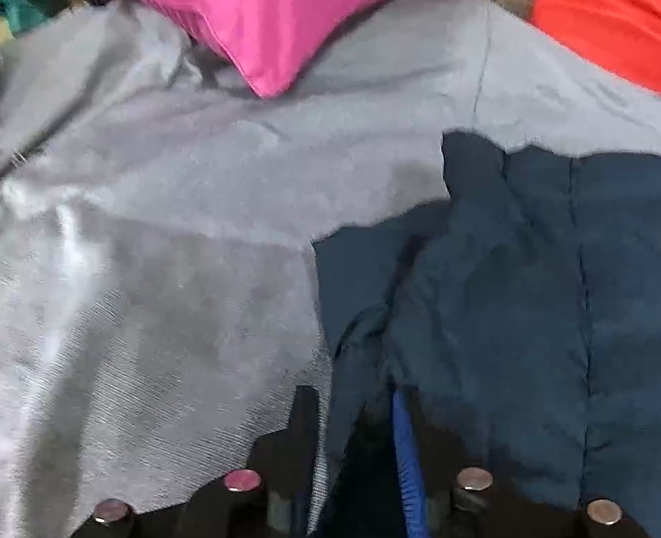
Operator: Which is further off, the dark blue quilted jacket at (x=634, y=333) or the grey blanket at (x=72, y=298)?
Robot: grey blanket
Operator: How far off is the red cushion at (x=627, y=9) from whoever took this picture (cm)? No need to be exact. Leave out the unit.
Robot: 51
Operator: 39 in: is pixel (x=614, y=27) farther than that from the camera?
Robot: no
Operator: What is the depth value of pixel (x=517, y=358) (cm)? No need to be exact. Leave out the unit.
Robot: 13
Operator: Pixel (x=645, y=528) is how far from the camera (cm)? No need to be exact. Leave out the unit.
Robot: 9
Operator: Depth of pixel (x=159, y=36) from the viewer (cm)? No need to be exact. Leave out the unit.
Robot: 40
